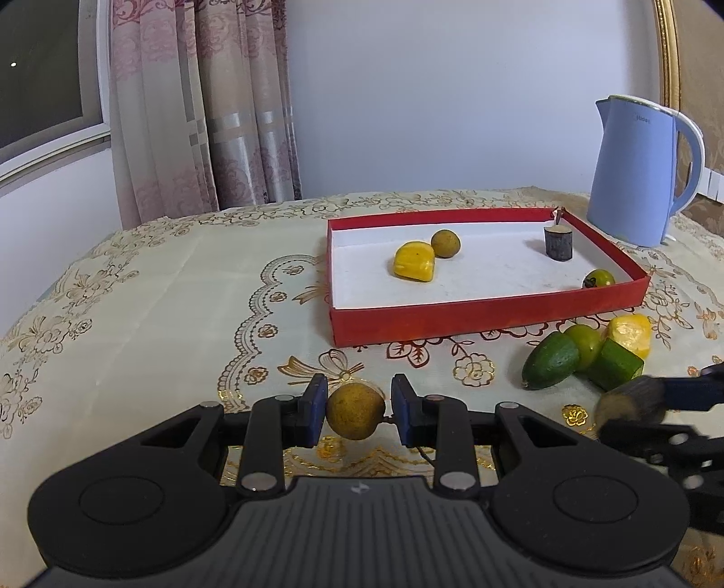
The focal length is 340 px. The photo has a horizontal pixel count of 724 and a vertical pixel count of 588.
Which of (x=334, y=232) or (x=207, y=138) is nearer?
(x=334, y=232)

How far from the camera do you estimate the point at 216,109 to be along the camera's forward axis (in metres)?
0.71

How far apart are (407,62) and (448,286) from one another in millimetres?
1008

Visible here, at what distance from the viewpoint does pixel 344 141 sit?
115.0 centimetres

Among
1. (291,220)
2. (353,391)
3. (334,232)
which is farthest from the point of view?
(291,220)

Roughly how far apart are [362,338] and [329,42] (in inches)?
46.94

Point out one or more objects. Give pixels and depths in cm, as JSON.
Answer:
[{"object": "red tray", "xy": [489, 317], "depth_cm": 24.5}, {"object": "brown ball", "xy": [355, 416], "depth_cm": 12.9}, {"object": "pale blue plastic electric kettle", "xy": [634, 172], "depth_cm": 35.5}]

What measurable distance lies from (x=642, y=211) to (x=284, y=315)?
20.76 inches

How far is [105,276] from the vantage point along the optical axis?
391mm

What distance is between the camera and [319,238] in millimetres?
421

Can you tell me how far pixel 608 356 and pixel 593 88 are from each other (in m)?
1.07

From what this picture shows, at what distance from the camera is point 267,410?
94 mm

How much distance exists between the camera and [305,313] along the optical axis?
0.29 m

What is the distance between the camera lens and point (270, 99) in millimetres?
916

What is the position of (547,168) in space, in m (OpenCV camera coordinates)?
(0.651, -0.458, 0.977)

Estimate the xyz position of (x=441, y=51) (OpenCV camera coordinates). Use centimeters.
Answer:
(27.1, -82.6, 87.2)

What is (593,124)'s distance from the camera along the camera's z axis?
0.81 metres

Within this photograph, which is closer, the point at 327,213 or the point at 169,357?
the point at 169,357
